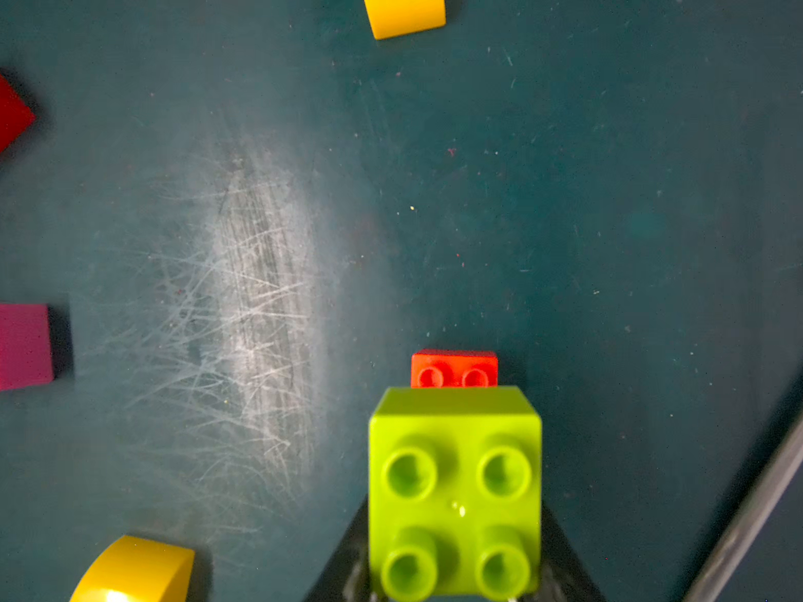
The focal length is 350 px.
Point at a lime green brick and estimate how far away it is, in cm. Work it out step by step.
Location: (454, 441)
Edge pixels: (369, 495), (540, 495)
Apparent size = 540 − 369 = 171 px
Real size ≈ 3.3 cm
Depth = focal length × real size ÷ apparent size = 350 × 3.3 ÷ 171 = 6.8 cm
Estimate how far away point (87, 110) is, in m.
0.151
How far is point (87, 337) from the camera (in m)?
0.147
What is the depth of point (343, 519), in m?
0.143
